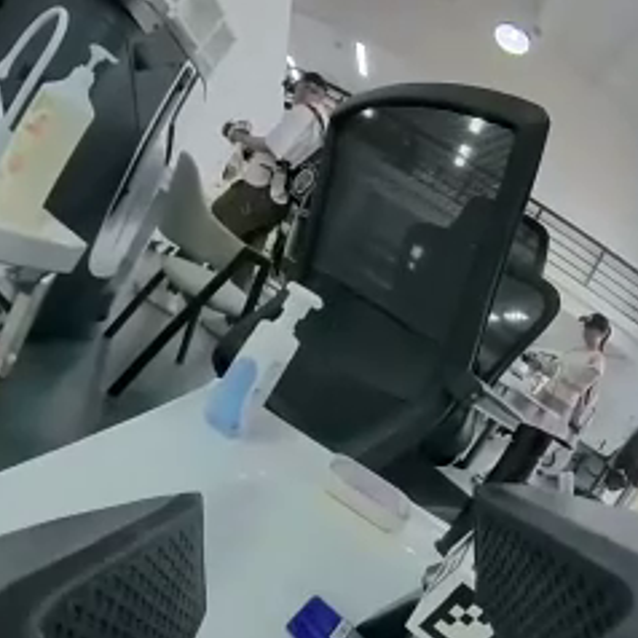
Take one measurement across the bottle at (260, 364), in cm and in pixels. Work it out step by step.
Physical span ≈ 16.4 cm
Edge pixels: (216, 428), (311, 292)
Span in pixels = √((311 − 216)² + (428 − 292)²) = 166 px
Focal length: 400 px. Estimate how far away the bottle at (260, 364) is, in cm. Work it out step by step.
Distance = focal length × physical span ÷ span in pixels = 400 × 16.4 ÷ 166 = 39.5 cm
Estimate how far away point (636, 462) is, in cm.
398.5
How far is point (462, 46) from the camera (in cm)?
593.9
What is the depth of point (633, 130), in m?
5.477
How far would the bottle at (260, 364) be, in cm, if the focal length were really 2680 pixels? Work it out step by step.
Distance = focal length × physical span ÷ span in pixels = 2680 × 16.4 ÷ 166 = 264.8 cm
